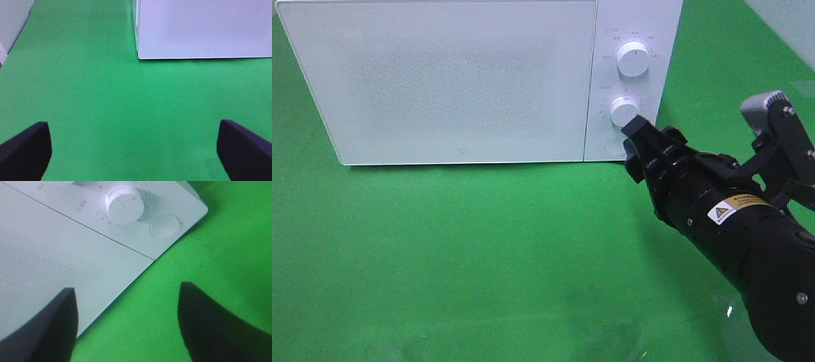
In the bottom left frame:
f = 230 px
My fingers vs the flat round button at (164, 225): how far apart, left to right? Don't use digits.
five centimetres to the right
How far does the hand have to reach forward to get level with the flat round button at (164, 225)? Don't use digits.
fifteen centimetres
